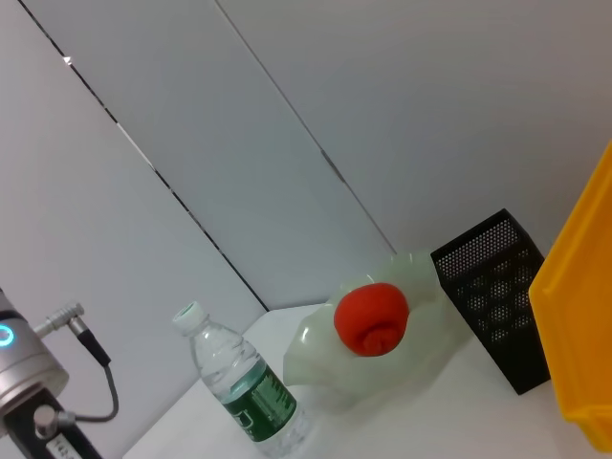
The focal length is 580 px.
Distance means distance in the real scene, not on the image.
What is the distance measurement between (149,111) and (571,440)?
73.6 centimetres

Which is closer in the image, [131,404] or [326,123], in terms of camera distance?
[326,123]

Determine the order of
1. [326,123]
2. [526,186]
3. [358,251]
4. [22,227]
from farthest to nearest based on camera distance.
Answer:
[22,227], [358,251], [326,123], [526,186]

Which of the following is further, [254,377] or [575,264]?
[254,377]

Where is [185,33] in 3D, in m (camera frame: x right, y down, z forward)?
(-0.155, -0.242, 0.716)

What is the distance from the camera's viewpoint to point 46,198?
904 millimetres

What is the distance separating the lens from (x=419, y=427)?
0.493 m

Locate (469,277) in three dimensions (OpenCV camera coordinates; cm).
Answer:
(11.4, 3.4, 42.1)

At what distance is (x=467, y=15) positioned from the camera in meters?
0.465

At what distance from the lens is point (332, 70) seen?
0.597 m

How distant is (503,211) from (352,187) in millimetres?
252

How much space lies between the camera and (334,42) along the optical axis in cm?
57.2

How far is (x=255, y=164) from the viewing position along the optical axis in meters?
0.800

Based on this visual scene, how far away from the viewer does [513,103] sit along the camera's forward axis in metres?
0.486

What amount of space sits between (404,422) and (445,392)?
1.76 inches

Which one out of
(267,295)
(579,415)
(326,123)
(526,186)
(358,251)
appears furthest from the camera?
(267,295)

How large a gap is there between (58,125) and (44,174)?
8.4 centimetres

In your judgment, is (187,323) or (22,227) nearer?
(187,323)

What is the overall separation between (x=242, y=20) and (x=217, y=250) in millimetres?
496

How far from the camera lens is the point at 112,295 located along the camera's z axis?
937 mm

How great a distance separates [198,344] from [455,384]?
248 millimetres

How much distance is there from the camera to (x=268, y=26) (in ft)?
2.023

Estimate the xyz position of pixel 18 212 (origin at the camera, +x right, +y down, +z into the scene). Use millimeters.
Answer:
(-442, -27, 880)
